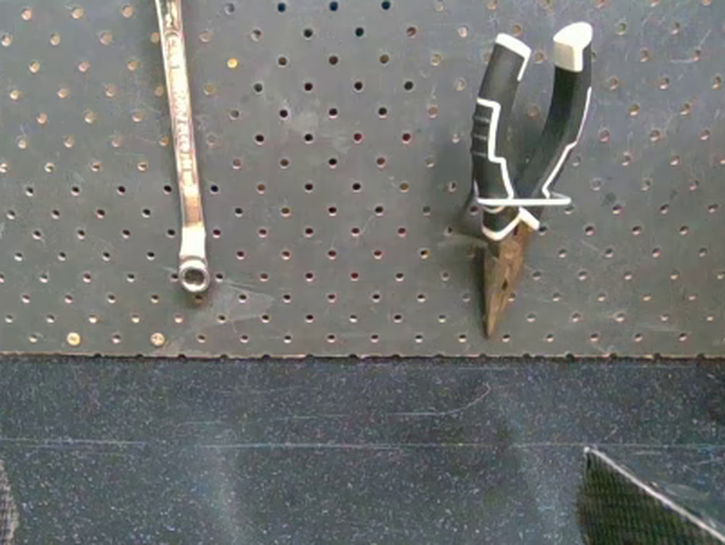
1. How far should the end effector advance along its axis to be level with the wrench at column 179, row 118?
23.6 cm
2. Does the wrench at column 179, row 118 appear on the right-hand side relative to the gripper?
no
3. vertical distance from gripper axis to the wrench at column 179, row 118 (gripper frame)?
1.0 cm up
